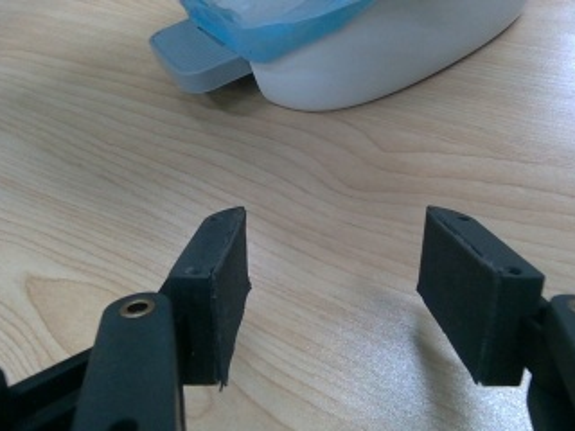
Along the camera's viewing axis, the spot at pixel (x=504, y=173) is 14.6 cm out.
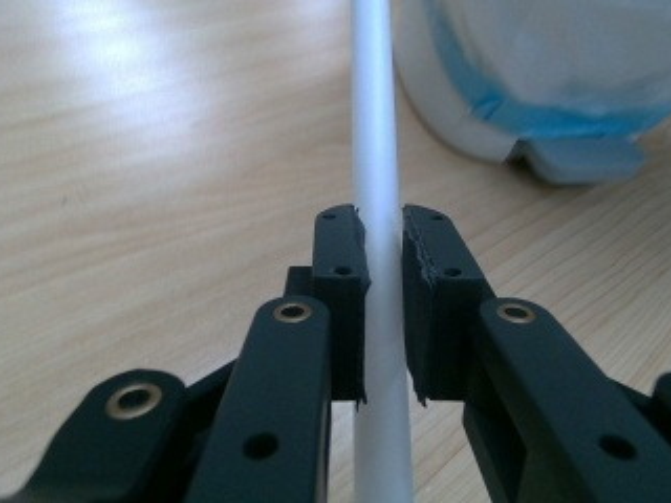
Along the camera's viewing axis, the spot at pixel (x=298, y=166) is 27.2 cm out.
